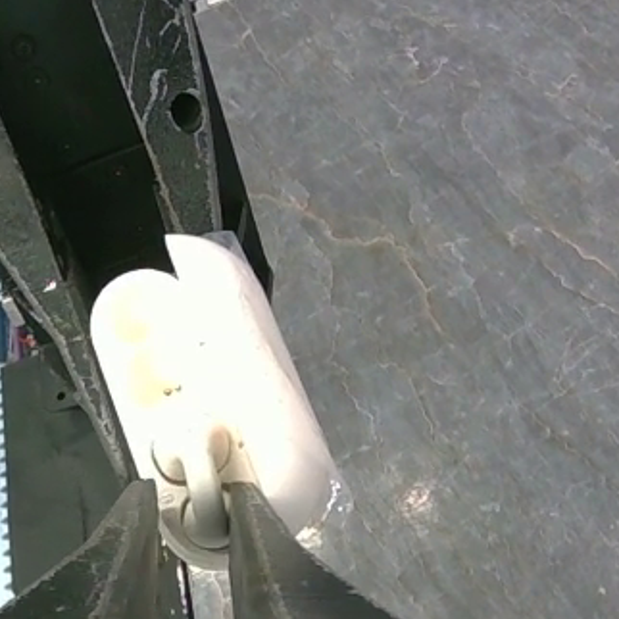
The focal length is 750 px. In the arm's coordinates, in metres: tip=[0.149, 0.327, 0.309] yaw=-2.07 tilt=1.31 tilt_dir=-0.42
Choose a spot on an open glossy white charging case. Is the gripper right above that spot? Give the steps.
Open glossy white charging case: pixel (204, 368)
Spot straight below the gripper: (194, 502)
Gap right in the image ≈ 0.004 m
Gap up in the image ≈ 0.027 m
Image right, in the arm's axes = (cos(yaw), sin(yaw)) = (cos(-2.07), sin(-2.07)) = (-0.479, -0.878)
Image up, in the arm's axes = (-sin(yaw), cos(yaw)) = (0.878, -0.479)
Move = gap right × image right + gap up × image up = 0.004 × (-0.479, -0.878) + 0.027 × (0.878, -0.479) = (0.022, -0.016) m
Goal = tip + move = (0.149, 0.327) + (0.022, -0.016) = (0.171, 0.311) m
Length of the move = √(0.022² + (-0.016)²) = 0.027 m
Lined up (within 0.02 m)? 0.027 ≥ 0.02, so no
